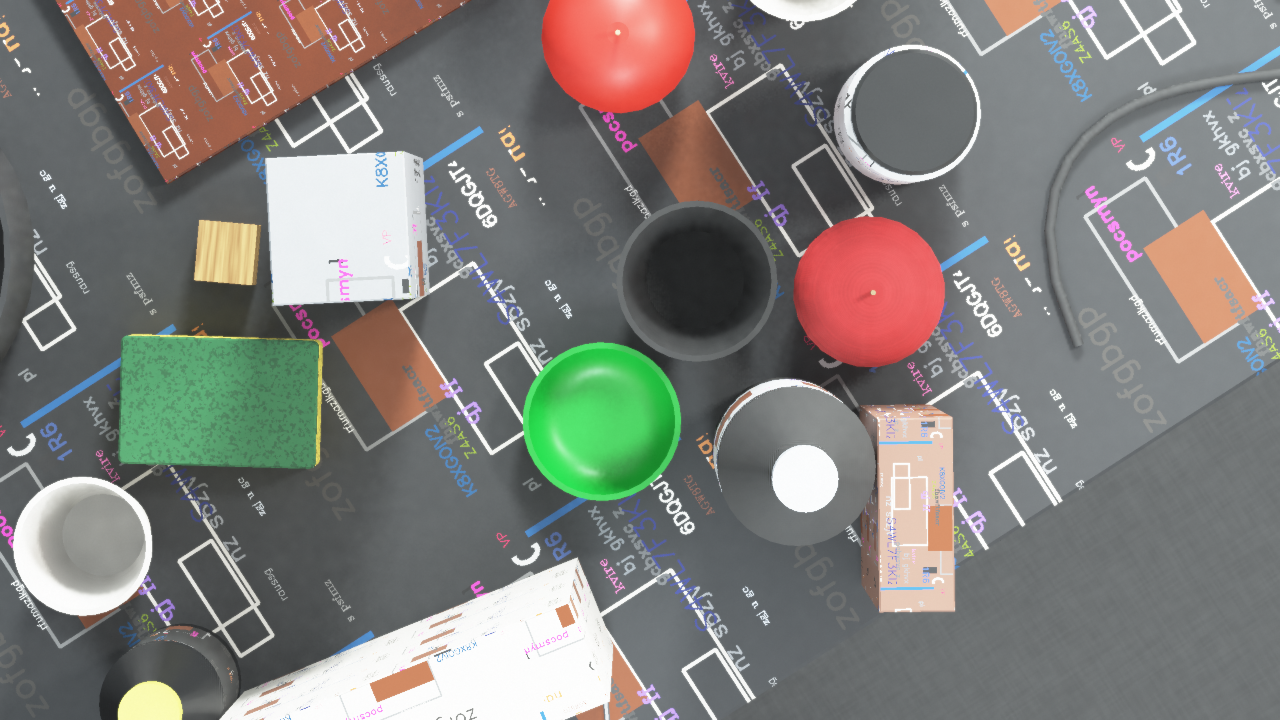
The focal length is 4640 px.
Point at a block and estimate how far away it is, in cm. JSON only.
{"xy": [227, 252], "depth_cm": 239.0}
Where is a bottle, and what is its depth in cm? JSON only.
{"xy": [793, 461], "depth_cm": 211.8}
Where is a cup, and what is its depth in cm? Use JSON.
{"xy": [83, 546], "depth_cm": 241.6}
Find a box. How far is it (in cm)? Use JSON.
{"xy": [347, 228], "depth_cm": 222.0}
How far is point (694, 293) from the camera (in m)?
2.413
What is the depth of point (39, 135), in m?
2.415
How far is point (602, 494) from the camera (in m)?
2.398
